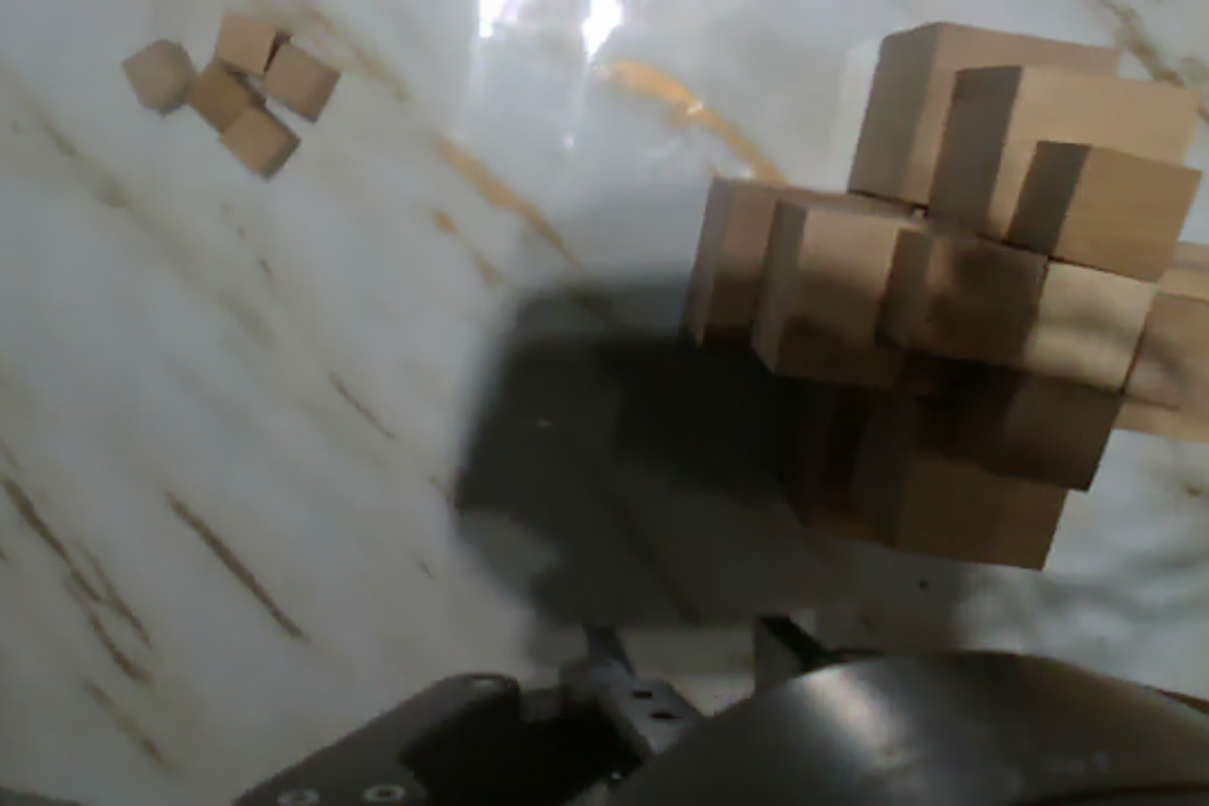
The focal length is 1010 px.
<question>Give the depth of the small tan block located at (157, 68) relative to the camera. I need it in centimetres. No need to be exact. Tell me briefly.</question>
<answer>The z-distance from the camera to the small tan block located at (157, 68) is 38 centimetres.</answer>
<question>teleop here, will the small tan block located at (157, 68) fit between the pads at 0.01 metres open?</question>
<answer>Nope</answer>
